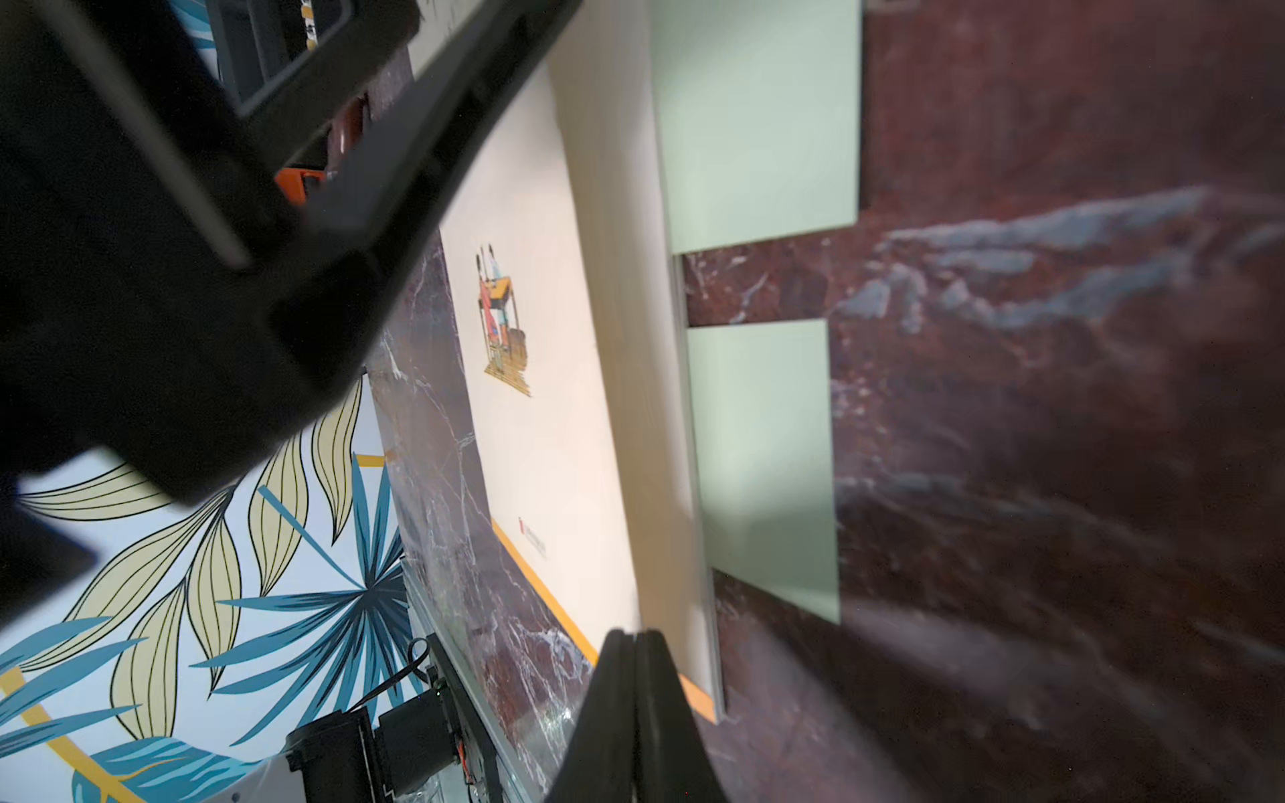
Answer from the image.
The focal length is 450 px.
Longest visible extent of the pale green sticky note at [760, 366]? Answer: roughly 5.2 cm
